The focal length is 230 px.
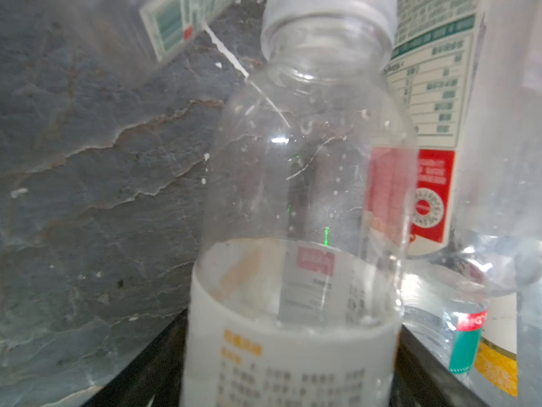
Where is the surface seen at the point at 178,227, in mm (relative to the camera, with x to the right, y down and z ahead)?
(-39, 9, 100)

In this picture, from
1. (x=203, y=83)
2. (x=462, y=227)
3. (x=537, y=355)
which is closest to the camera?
(x=462, y=227)

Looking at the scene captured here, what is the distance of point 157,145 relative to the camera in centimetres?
9.2

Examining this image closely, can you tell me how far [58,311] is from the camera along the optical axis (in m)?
0.09

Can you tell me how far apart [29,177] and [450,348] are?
174 mm

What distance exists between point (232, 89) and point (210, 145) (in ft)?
0.08

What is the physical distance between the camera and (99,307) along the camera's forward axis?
9.7 cm

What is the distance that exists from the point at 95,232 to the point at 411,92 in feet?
0.41

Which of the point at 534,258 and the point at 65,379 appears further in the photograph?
the point at 65,379

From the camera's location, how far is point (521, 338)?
11.4 centimetres

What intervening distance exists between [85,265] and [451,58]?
5.59 inches

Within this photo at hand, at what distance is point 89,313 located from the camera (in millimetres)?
96

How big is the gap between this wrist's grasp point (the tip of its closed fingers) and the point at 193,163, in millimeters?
73

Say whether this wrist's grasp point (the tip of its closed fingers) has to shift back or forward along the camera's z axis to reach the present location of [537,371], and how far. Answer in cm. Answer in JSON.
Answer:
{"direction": "forward", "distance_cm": 1.9}

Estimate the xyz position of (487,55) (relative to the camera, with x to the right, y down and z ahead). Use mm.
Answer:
(61, -39, 58)

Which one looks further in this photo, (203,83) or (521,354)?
(521,354)

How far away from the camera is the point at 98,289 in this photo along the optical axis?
0.10m

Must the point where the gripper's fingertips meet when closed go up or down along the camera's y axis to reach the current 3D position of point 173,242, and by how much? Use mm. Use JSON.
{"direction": "up", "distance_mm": 31}

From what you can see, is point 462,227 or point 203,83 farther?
point 203,83

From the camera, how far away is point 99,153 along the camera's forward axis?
88mm

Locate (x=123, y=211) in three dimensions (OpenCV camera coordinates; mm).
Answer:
(-57, 3, 93)

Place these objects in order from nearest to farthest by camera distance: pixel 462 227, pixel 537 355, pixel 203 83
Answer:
pixel 462 227
pixel 203 83
pixel 537 355

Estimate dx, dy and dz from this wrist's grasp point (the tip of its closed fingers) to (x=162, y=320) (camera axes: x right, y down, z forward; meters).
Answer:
(-0.052, 0.001, 0.009)

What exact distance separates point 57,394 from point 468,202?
0.543 ft

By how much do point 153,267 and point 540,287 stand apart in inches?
7.06

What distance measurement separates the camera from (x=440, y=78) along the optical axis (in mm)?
65

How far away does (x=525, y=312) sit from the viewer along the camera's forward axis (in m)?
0.11
